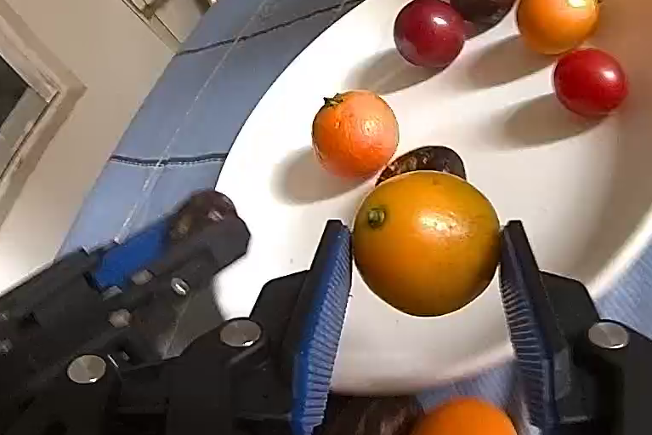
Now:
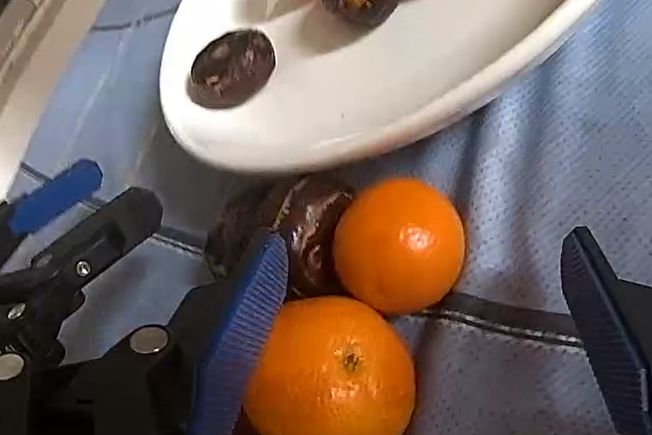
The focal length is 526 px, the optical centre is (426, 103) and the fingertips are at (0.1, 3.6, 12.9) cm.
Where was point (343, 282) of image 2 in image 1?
out of view
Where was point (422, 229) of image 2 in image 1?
out of view
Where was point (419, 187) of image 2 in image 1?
[481, 405]
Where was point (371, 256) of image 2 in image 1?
out of view
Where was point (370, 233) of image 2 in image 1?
out of view
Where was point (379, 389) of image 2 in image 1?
out of view
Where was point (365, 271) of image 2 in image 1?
out of view
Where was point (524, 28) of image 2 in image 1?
[573, 257]
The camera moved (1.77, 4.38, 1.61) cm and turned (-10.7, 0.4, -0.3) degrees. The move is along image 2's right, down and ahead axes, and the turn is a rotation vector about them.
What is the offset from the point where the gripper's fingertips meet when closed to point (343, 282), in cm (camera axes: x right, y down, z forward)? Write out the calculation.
Match in image 1: out of view, so can't triangulate
Estimated depth: about 13.5 cm
Right of the camera: about -2.2 cm
Down from the camera: about 4.8 cm
From the fingertips = (right, down, depth) - fingertips = (-2.2, 4.8, 13.5) - (0.1, 3.6, 12.9) = (-2.3, 1.2, 0.6) cm
Would the fingertips close on that exact spot? maybe
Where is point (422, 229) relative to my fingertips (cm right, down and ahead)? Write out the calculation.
Match in image 1: out of view, so can't triangulate
Estimated depth: about 13.0 cm
Right of the camera = (x - centre x) * depth / focal length = (422 - 426) * 13.0 / 526 = -0.1 cm
Down from the camera = (y - centre y) * depth / focal length = (229 - 103) * 13.0 / 526 = 3.1 cm
From the fingertips = (right, down, depth) - fingertips = (-0.1, 3.1, 13.0) - (0.1, 3.6, 12.9) = (-0.2, -0.5, 0.1) cm
Would the fingertips close on that exact spot? yes
